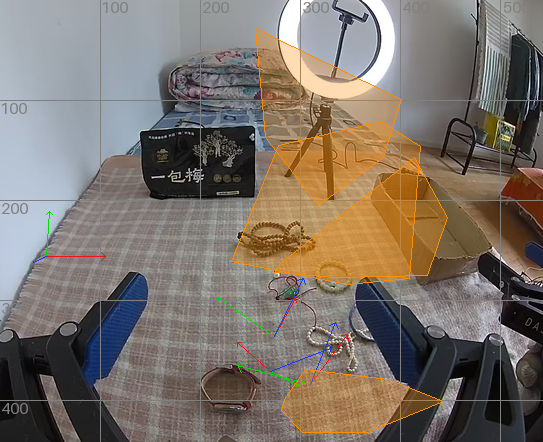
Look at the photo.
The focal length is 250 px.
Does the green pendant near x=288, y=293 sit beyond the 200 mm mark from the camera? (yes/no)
yes
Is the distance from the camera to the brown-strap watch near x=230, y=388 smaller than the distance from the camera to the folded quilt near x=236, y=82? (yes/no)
yes
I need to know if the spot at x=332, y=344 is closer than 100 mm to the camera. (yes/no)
no
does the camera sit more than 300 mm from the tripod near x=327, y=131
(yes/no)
yes
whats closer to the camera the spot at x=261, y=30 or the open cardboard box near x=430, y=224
the open cardboard box near x=430, y=224
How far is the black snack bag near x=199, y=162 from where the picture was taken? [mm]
485 mm
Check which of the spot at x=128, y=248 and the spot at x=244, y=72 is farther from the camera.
the spot at x=244, y=72
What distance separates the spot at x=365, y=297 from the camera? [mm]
101 mm
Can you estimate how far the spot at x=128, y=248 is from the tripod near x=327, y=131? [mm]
452 mm
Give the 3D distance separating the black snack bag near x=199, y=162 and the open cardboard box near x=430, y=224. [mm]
504 mm
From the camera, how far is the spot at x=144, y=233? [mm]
414 mm
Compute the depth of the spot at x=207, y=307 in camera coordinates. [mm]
314 mm
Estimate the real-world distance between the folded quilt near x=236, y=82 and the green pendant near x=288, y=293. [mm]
1117 mm
